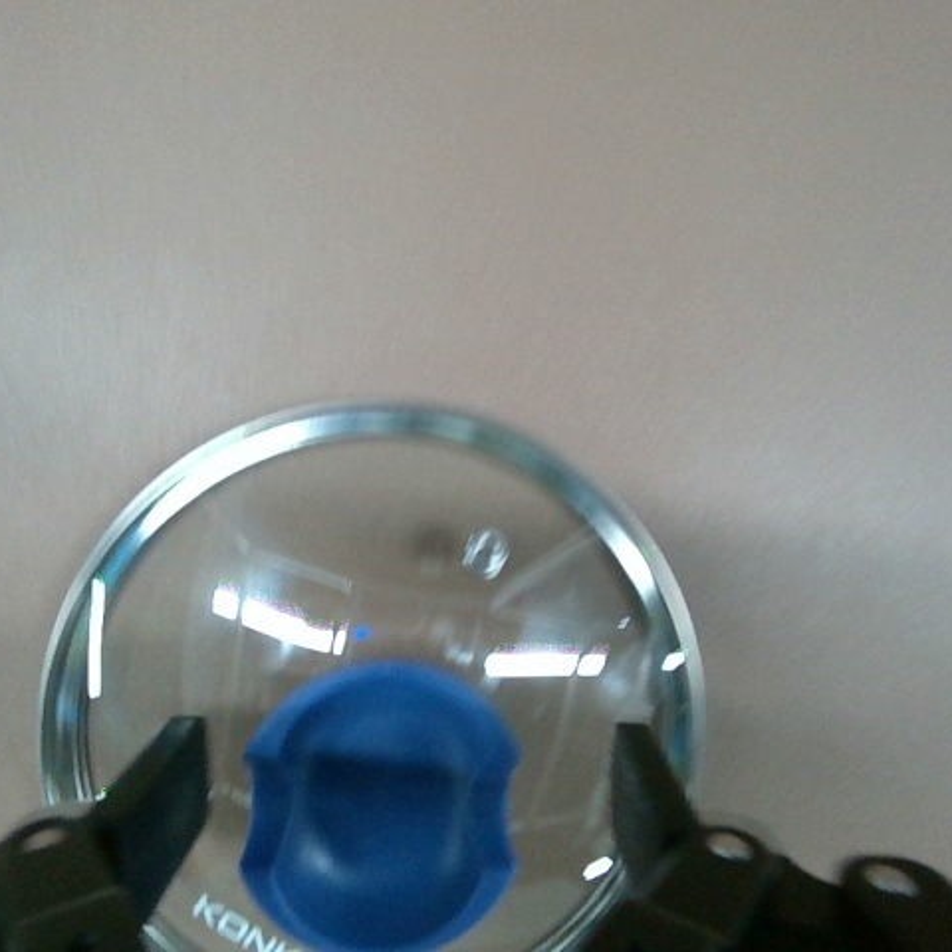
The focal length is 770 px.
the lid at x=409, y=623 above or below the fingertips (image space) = Above.
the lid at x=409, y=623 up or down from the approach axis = Up.
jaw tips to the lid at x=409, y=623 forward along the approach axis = 47 mm.
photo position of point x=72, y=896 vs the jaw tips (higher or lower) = Lower.
